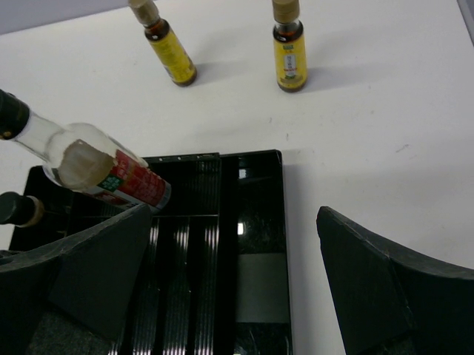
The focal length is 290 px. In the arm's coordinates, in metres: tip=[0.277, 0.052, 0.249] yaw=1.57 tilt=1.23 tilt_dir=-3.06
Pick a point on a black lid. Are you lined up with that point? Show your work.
Black lid: at (13, 110)
Spot straight below the gripper: (283, 253)
Offset right in the picture ≈ -0.151 m
Offset up in the picture ≈ 0.075 m
Picture right, in the arm's axes = (cos(yaw), sin(yaw)) = (cos(1.57), sin(1.57)) = (0.001, 1.000)
Picture up, in the arm's axes = (-sin(yaw), cos(yaw)) = (-1.000, 0.001)
Move = offset right * picture right + offset up * picture up = -0.151 * (0.001, 1.000) + 0.075 * (-1.000, 0.001) = (-0.075, -0.151) m
New position = tip + move = (0.277, 0.052) + (-0.075, -0.151) = (0.202, -0.099) m
Distance to move = sqrt((-0.075)^2 + (-0.151)^2) = 0.169 m
Lined up (within 0.02 m)? 0.169 >= 0.02, so no
